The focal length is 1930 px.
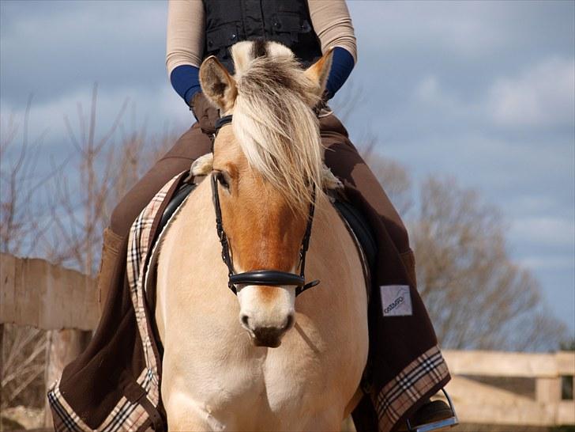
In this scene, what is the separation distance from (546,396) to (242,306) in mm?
18013

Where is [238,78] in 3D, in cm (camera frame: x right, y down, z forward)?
(-20, -58, 812)

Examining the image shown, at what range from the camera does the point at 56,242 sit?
23.2m

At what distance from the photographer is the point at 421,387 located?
9.34 meters

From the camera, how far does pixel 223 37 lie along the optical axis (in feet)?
36.4

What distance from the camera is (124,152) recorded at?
94.8 ft

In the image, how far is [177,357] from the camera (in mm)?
8078

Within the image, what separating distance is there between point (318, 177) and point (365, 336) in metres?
1.44

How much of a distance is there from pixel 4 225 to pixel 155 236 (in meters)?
10.2

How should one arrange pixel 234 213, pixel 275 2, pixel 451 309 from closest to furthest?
pixel 234 213 → pixel 275 2 → pixel 451 309

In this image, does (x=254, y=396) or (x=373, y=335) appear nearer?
(x=254, y=396)

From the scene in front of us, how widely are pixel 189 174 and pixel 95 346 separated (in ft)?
3.25

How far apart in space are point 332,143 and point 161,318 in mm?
1819

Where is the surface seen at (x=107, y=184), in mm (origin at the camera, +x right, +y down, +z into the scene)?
(-2472, -429, 26547)

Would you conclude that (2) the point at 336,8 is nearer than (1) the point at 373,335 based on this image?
No

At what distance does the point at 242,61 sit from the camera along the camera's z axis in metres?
8.55

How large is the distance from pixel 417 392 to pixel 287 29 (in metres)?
2.73

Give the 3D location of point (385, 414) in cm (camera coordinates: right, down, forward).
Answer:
(47, 96, 932)

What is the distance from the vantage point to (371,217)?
31.7 feet

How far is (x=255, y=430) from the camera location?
7.97m

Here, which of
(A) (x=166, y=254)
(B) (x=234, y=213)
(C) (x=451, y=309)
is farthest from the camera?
(C) (x=451, y=309)

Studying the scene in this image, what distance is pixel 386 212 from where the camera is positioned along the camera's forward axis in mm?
10289

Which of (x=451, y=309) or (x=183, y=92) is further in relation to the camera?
(x=451, y=309)
